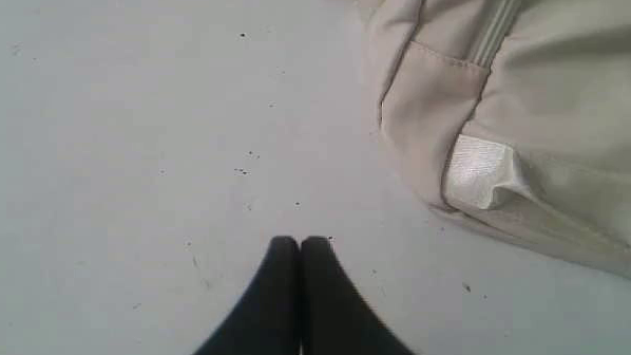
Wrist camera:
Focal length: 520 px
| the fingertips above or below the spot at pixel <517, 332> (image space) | Above. |
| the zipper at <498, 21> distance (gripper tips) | 17.7 centimetres. |
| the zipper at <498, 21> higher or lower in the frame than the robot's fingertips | Higher. |
